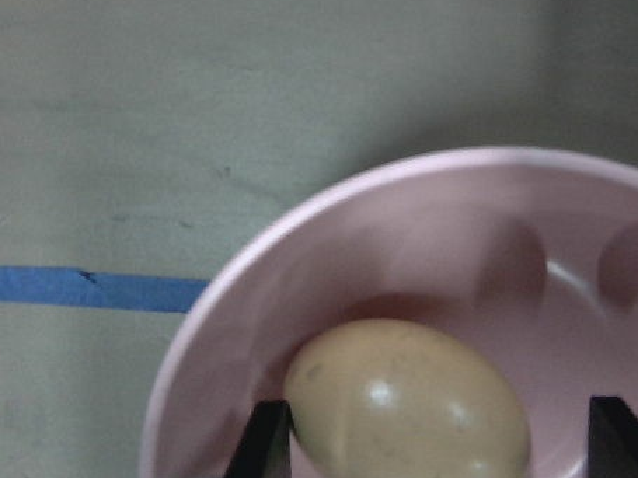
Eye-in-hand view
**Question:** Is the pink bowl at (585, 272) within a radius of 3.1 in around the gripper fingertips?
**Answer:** Yes.

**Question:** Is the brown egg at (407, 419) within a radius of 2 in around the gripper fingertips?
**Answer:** Yes.

